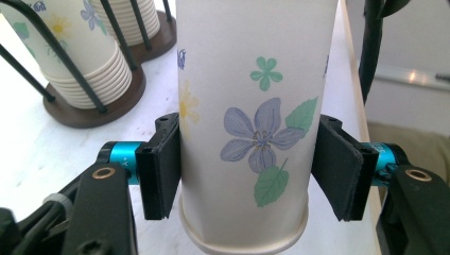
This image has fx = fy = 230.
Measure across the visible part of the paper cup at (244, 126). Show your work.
Actual size ≈ 4.6 cm
Edges: (180, 126), (317, 126)
Size in the image = 317 − 180 = 137 px
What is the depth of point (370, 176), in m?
0.068
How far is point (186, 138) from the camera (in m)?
0.079
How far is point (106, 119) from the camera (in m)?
0.231
